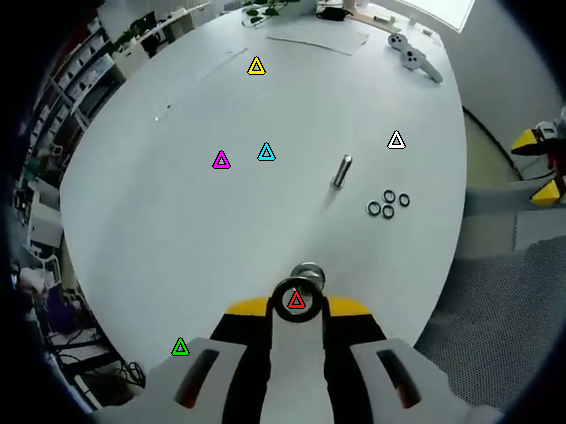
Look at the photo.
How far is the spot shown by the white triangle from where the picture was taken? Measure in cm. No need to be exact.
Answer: approximately 24 centimetres
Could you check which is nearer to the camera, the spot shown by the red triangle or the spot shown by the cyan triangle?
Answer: the spot shown by the red triangle
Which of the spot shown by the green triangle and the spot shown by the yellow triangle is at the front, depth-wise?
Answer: the spot shown by the green triangle
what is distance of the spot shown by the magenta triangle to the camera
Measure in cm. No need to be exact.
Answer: approximately 24 centimetres
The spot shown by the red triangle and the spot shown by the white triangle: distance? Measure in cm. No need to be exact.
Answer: approximately 26 centimetres
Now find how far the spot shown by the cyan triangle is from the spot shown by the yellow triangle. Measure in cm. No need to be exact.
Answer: approximately 24 centimetres
